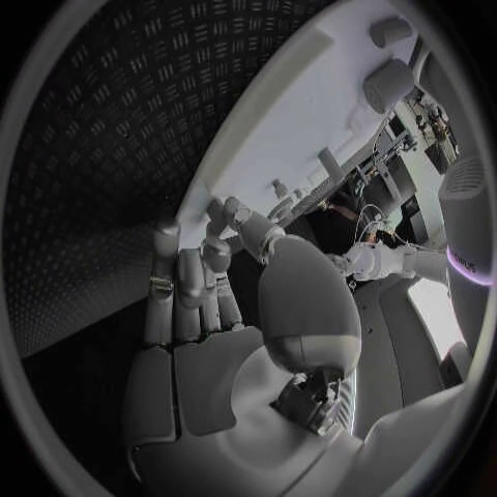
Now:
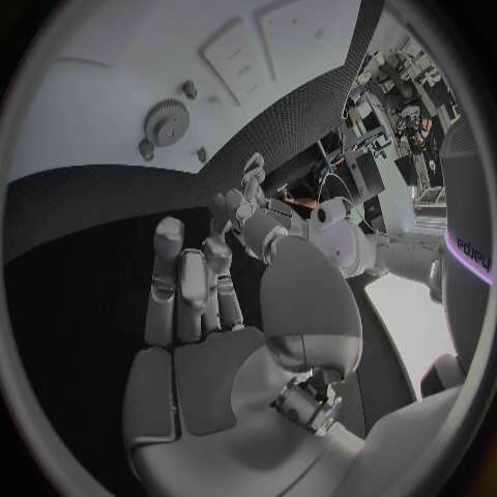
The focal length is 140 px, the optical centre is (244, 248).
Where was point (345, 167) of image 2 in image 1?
[378, 176]
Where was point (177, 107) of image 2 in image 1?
[290, 201]
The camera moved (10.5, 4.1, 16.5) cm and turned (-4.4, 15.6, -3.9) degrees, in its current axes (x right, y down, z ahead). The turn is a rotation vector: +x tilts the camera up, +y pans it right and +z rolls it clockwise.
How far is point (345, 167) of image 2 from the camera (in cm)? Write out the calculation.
Same point in image 1: (378, 176)
Lens distortion: too large to triangulate
Depth by eye ≈ 100.6 cm
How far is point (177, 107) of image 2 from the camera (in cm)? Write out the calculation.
Same point in image 1: (290, 201)
Lens distortion: too large to triangulate
Depth by eye ≈ 12.5 cm
